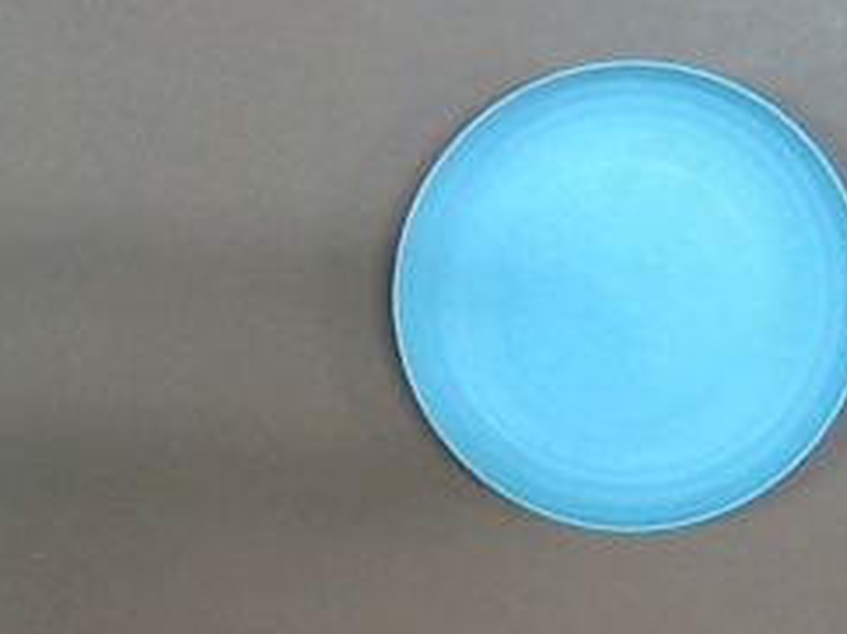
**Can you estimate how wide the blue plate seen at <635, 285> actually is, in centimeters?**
20.0 centimetres

